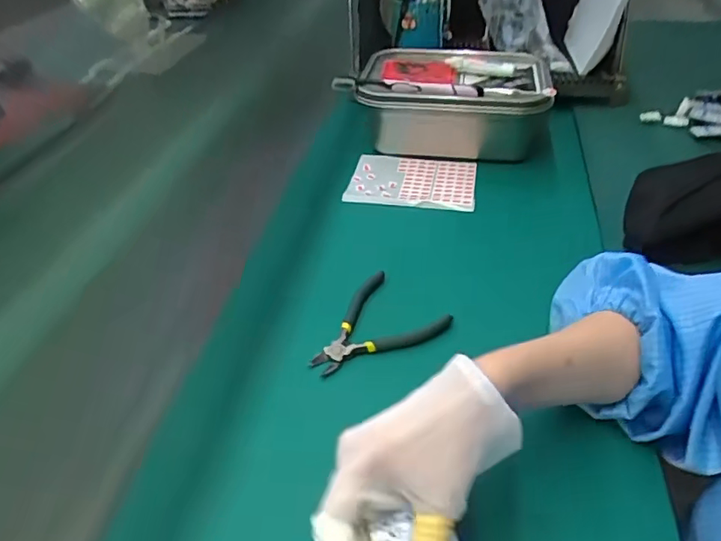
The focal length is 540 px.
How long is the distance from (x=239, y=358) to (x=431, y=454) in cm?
62.7

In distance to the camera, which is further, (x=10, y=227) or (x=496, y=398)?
(x=10, y=227)

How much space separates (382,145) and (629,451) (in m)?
0.468

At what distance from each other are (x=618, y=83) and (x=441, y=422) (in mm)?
721

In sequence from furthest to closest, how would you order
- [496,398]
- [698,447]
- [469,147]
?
[469,147] > [698,447] > [496,398]

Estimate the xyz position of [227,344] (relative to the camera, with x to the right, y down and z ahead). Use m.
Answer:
(-0.204, 0.114, 0.849)

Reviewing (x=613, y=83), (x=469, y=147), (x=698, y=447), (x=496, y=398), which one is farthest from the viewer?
(x=613, y=83)

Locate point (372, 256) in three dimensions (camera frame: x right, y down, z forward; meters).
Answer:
(0.017, -0.019, 0.753)

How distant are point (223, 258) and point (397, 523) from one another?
1.844 feet

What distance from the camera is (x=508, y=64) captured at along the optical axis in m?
0.701

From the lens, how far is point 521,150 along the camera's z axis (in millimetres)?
689

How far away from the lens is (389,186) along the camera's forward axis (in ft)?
2.189

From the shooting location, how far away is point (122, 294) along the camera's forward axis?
2.603 feet

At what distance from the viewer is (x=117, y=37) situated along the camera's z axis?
1.035 m

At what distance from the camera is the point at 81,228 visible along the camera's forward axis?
0.724m

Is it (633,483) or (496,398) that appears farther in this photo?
(633,483)

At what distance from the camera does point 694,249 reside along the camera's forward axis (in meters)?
0.501

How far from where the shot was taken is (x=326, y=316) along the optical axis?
82.2cm

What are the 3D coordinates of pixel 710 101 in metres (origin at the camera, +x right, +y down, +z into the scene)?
(0.513, -0.247, 0.762)

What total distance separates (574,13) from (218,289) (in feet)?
2.526

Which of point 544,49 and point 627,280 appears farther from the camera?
point 544,49

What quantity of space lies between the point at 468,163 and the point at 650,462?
433 millimetres

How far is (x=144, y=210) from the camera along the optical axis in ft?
2.389
